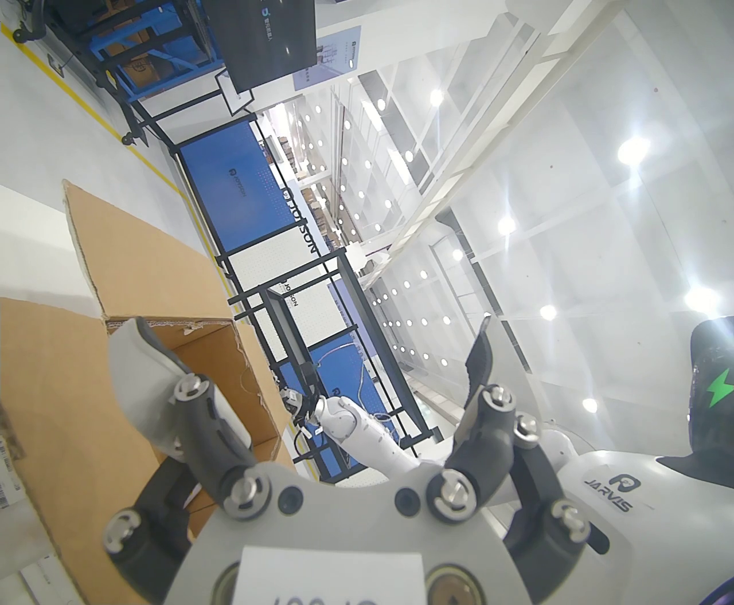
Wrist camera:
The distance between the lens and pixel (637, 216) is 3.24 m.
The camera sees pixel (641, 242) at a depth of 3.29 m.
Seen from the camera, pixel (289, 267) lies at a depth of 3.28 m.
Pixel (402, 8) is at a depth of 2.61 m.
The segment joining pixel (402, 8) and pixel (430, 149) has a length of 2.46 m.
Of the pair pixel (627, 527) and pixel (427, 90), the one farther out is pixel (427, 90).
